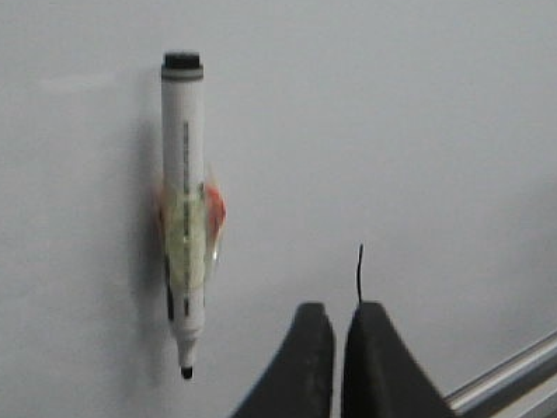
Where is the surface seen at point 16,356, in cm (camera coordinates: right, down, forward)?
(-9.2, 5.2, 26.2)

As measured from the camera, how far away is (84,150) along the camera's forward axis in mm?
252

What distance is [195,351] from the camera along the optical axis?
299 millimetres

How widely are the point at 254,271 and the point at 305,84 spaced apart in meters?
0.086

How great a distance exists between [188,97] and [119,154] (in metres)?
0.033

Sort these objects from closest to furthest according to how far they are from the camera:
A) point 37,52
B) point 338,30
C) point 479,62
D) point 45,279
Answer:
1. point 37,52
2. point 45,279
3. point 338,30
4. point 479,62

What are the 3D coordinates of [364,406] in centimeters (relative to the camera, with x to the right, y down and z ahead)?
(1.0, 2.4, 8.6)

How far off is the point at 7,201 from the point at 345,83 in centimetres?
14.8

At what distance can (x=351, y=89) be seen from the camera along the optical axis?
0.313 metres

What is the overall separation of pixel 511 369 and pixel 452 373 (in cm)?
6.5

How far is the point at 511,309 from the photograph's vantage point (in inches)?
17.93

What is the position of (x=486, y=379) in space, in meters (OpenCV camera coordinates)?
(0.138, 0.113, 0.461)

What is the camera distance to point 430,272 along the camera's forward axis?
389mm

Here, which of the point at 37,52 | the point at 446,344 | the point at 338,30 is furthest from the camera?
the point at 446,344

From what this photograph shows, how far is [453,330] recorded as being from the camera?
0.421 metres

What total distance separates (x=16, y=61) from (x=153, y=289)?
104mm

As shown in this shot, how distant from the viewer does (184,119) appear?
25.4cm

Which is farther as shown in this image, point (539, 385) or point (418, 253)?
point (539, 385)

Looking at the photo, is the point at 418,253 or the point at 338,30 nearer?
the point at 338,30

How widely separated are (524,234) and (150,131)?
0.901ft

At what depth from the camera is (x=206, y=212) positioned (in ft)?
0.903

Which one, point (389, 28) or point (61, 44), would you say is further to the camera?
point (389, 28)

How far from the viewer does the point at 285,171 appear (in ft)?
0.999
